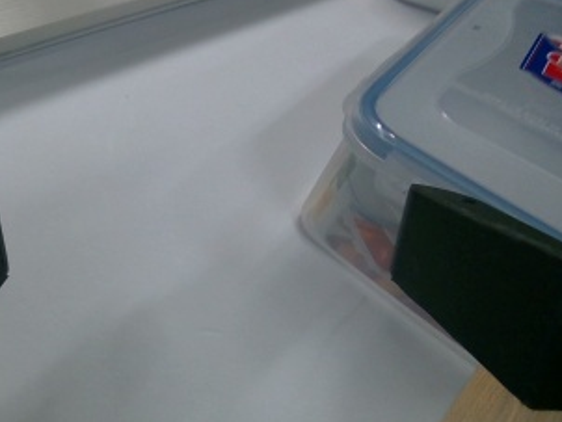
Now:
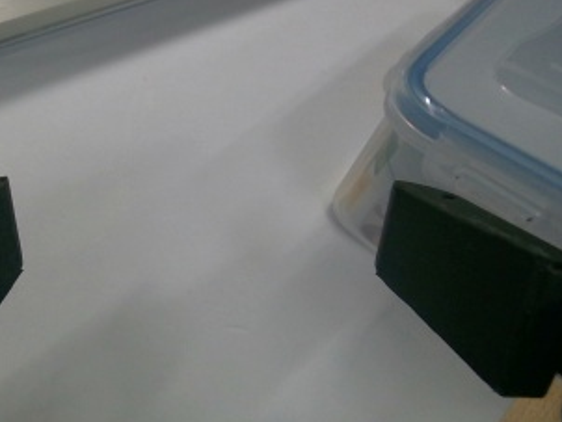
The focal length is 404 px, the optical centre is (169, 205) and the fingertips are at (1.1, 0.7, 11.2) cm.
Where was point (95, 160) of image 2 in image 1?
[80, 174]
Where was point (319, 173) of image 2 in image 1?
[288, 187]
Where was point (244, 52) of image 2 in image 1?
[221, 72]
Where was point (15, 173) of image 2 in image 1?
[4, 186]
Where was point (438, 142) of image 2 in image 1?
[387, 162]
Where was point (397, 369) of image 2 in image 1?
[362, 367]
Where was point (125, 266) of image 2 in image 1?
[106, 274]
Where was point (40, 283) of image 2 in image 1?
[24, 291]
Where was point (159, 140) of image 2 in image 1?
[139, 154]
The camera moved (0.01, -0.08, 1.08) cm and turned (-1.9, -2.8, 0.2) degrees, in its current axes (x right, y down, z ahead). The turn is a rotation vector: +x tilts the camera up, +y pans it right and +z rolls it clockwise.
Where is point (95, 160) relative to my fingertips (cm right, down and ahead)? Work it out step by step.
In image 1: (80, 174)
Lens distortion: small
With the camera's turn undone = (80, 174) rotated by (1.9, 2.8, -0.2) degrees = (100, 161)
Shift in x = 100 - 95 = 5 px, too small to triangulate
Depth ≈ 17.5 cm
Right of the camera = (x - centre x) * depth / focal length = (95 - 169) * 17.5 / 404 = -3.2 cm
Down from the camera = (y - centre y) * depth / focal length = (160 - 205) * 17.5 / 404 = -1.9 cm
From the fingertips = (right, down, depth) - fingertips = (-3.2, -1.9, 17.5) - (1.1, 0.7, 11.2) = (-4.3, -2.6, 6.3) cm
Would closing now pinch that exact spot? no
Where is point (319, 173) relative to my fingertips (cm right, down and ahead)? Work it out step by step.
In image 1: (288, 187)
Lens distortion: small
With the camera's turn undone = (288, 187) rotated by (1.9, 2.8, -0.2) degrees = (310, 173)
Shift in x = 310 - 319 = -9 px, too small to triangulate
Depth ≈ 18.3 cm
Right of the camera = (x - centre x) * depth / focal length = (319 - 169) * 18.3 / 404 = 6.8 cm
Down from the camera = (y - centre y) * depth / focal length = (173 - 205) * 18.3 / 404 = -1.4 cm
From the fingertips = (right, down, depth) - fingertips = (6.8, -1.4, 18.3) - (1.1, 0.7, 11.2) = (5.7, -2.1, 7.1) cm
Would closing now pinch that exact spot? no
